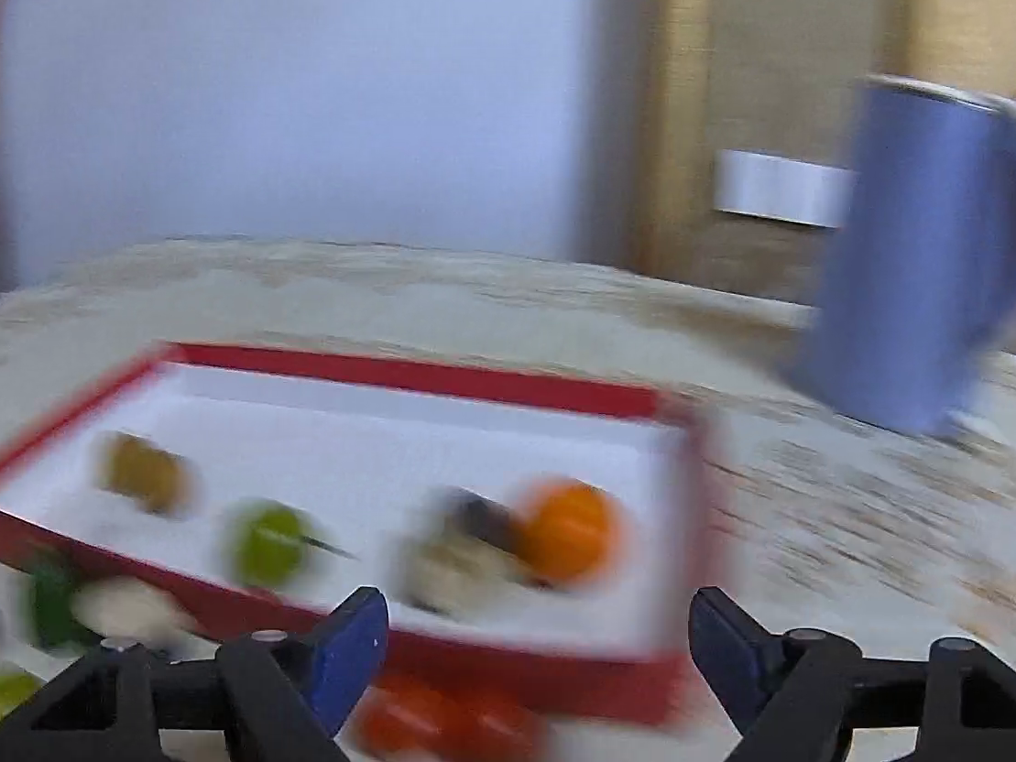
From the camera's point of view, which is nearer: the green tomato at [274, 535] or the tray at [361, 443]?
The closer one is the green tomato.
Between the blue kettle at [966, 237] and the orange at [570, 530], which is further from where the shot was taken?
I think the blue kettle.
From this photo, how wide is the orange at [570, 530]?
It measures about 36mm.
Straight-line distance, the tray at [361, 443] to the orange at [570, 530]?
They're about 145mm apart.
